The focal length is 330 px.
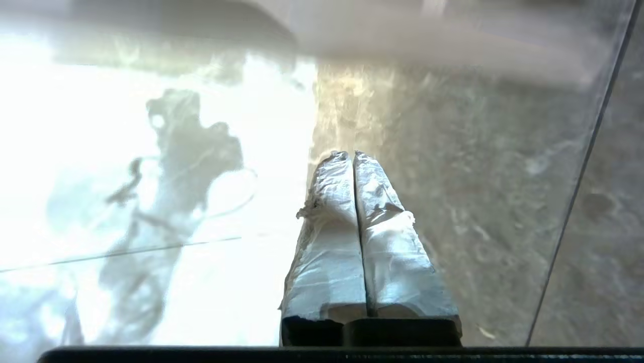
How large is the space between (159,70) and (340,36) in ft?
0.80

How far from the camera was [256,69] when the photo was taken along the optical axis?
0.49 m

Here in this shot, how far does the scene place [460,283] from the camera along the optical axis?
30.9cm

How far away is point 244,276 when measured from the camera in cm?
59.4

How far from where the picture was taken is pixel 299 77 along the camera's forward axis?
523mm

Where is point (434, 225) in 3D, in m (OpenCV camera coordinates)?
(0.113, 0.044, 0.330)

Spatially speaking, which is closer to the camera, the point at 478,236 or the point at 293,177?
the point at 478,236

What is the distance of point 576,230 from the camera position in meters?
0.22

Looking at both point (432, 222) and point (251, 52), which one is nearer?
point (432, 222)

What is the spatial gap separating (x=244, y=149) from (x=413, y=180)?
27.8 cm

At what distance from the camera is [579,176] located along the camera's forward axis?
8.36 inches

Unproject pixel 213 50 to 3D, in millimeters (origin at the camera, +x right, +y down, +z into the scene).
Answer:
(-152, -183, 449)

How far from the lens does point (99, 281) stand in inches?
18.71

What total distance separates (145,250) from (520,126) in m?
0.50

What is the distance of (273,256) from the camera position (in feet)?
1.98

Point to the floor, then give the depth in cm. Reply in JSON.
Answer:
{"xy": [452, 201], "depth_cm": 30.7}

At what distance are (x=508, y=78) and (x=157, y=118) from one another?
414 millimetres
